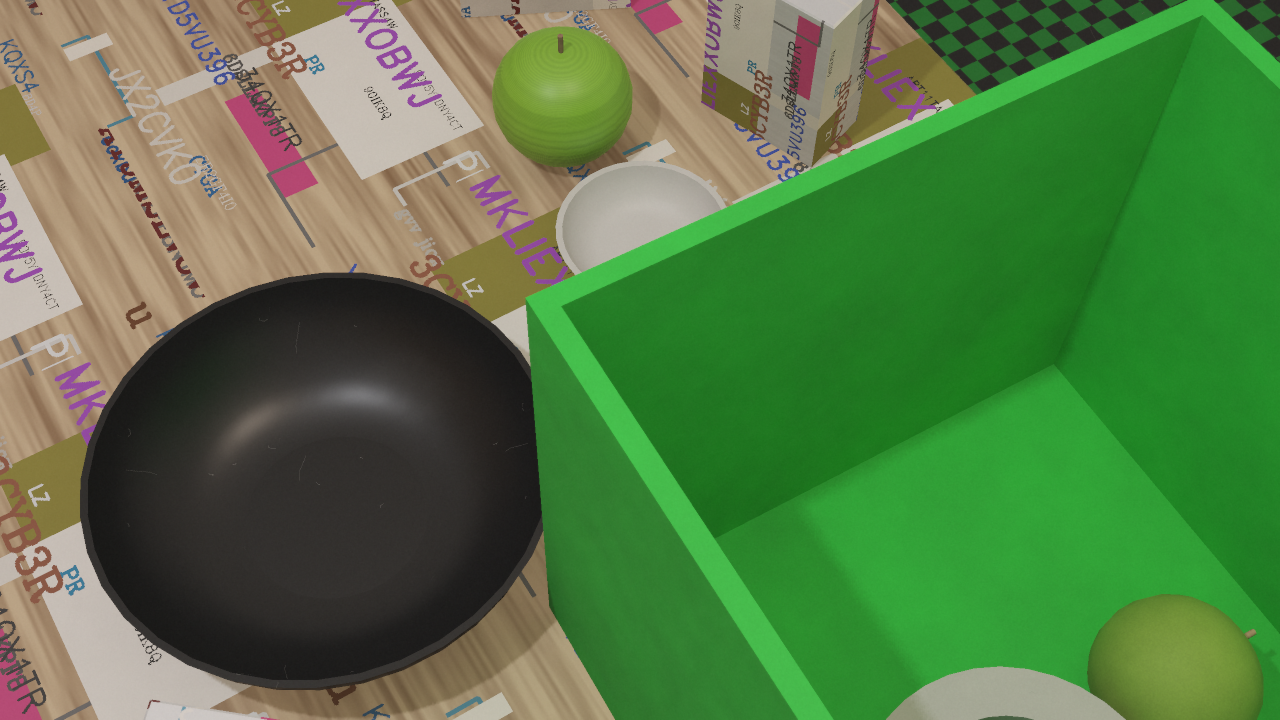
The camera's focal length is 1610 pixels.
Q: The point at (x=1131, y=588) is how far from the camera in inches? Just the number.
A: 26.1
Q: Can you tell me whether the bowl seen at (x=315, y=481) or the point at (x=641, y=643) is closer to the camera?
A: point at (x=641, y=643)
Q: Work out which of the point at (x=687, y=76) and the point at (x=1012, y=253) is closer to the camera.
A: point at (x=1012, y=253)
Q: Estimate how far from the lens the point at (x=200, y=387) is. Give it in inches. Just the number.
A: 27.0
